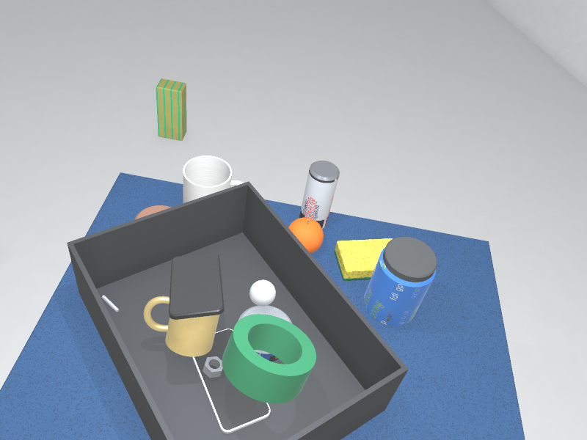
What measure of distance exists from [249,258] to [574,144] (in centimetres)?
240.1

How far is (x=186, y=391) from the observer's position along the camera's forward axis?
2.477 ft

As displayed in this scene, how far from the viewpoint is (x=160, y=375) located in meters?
0.77

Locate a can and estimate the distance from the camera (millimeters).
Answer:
[319, 191], 936 millimeters

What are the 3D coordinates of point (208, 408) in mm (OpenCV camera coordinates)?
(-118, 260, 743)

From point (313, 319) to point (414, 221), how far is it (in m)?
1.41

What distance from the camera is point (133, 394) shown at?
70.7cm

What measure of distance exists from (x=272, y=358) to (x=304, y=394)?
0.07 metres

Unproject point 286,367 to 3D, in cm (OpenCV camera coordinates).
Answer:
(-0.9, 18.4, 67.3)

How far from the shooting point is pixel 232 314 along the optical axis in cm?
85.4

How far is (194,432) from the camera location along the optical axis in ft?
2.35

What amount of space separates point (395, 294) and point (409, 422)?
7.27 inches

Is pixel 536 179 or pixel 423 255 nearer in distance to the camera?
pixel 423 255

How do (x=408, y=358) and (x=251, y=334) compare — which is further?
(x=408, y=358)

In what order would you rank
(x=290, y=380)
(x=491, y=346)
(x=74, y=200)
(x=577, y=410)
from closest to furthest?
1. (x=290, y=380)
2. (x=491, y=346)
3. (x=577, y=410)
4. (x=74, y=200)

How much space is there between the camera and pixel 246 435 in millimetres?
725

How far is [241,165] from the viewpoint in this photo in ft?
7.47

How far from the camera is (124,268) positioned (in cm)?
85.8

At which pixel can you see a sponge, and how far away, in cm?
(359, 257), 94.2 cm
